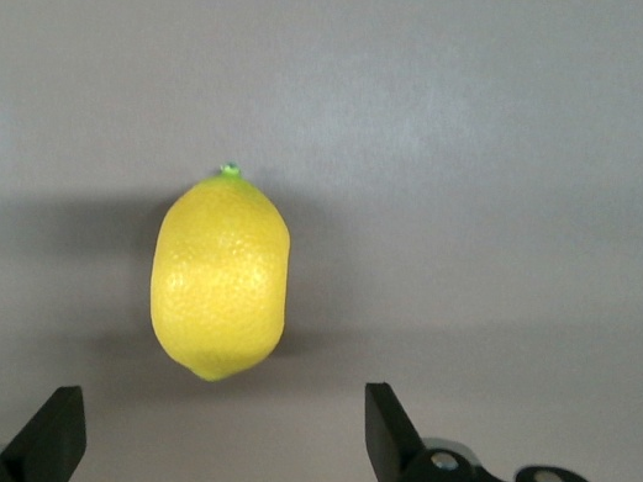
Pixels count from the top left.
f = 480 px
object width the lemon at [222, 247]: 5.5 centimeters.
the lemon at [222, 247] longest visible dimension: 9.8 centimeters.
